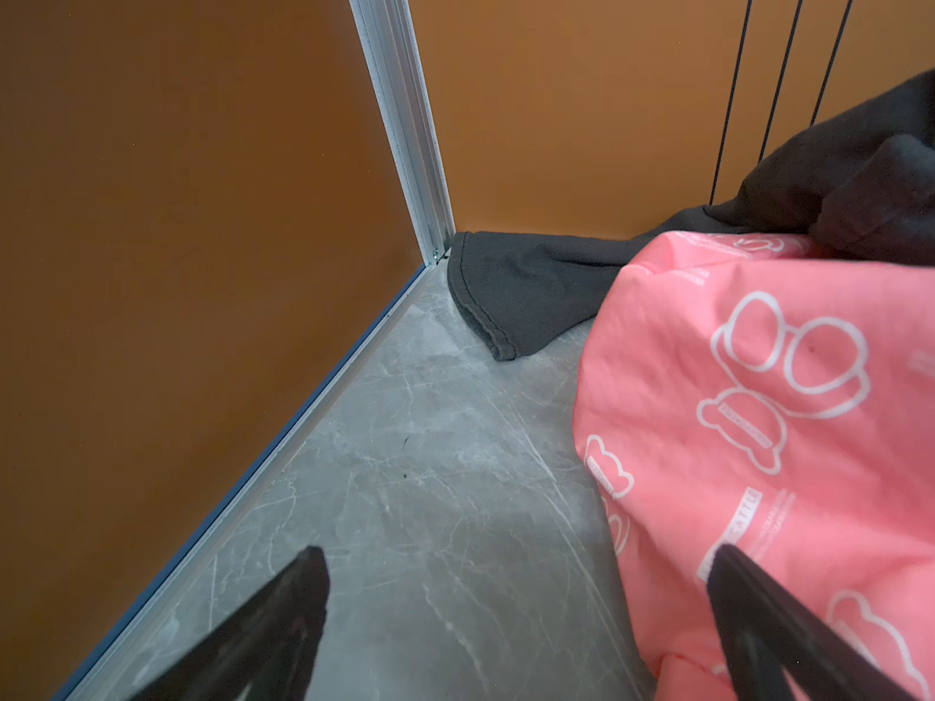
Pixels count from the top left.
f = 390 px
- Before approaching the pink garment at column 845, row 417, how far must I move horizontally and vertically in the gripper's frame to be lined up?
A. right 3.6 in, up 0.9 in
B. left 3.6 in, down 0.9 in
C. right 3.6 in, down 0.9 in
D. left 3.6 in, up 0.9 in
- A
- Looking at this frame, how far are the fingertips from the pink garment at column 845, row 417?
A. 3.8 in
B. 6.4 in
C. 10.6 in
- A
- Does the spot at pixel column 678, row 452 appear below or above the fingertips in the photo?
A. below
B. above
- B
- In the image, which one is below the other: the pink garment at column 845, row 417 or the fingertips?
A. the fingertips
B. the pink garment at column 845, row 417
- A
